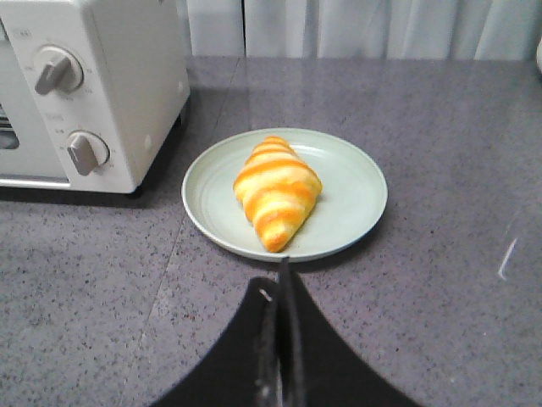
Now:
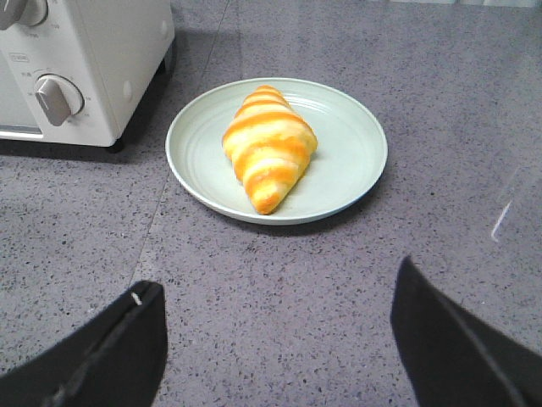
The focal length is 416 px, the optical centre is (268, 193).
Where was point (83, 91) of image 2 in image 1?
[109, 144]
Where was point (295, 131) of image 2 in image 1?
[300, 176]
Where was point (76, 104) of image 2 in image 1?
[102, 156]
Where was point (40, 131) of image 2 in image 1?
[67, 181]
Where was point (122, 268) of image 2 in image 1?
[140, 304]
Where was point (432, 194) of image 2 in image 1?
[432, 232]
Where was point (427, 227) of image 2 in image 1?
[428, 263]
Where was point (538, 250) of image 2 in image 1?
[535, 283]
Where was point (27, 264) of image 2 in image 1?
[52, 302]
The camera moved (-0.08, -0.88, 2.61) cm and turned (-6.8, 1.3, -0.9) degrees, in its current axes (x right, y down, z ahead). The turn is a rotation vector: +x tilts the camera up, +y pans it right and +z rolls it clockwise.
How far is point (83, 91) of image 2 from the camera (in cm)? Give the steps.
In image 1: (109, 144)
Lens distortion: small
Corrected for the turn = (109, 144) rotated by (6.8, -1.3, 0.9) degrees = (96, 90)
Shift in x = 96 - 83 = 13 px
Pixels from centre = 96 - 268 = -172 px
Depth = (focal length * move right - pixels from centre * move ahead) / shift = (416 * (-0.08) - (-172) * 2.61) / 13 = (-33.28 - (-448.92)) / 13 = 415.64 / 13 = 32.0 cm
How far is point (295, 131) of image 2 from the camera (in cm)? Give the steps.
In image 1: (300, 176)
Lens distortion: small
Corrected for the turn = (300, 176) rotated by (6.8, -1.3, 0.9) degrees = (291, 127)
Shift in x = 291 - 295 = -4 px, too small to triangulate
Depth ≈ 35.0 cm
